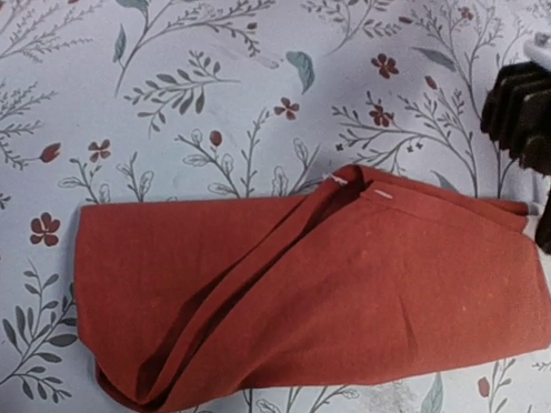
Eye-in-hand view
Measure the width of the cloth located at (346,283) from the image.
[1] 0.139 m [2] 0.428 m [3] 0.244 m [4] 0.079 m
4
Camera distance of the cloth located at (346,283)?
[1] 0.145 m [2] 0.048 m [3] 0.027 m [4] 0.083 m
1
